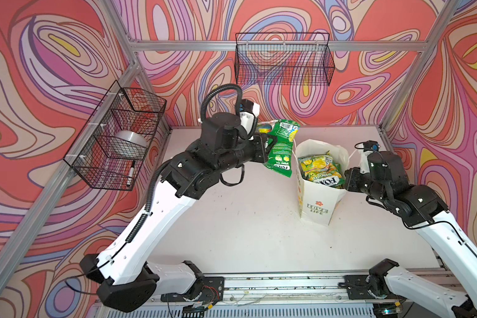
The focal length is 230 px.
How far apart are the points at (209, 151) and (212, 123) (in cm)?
5.5
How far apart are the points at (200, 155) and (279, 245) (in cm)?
55.4
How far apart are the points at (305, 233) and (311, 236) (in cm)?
2.7
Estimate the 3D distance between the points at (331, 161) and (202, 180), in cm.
54.4
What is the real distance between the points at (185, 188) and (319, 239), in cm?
64.4
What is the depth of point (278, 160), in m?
0.594
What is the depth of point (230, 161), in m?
0.477
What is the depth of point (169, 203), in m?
0.391
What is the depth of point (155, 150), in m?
1.151
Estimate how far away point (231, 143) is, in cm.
44.1
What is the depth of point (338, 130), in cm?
124.4
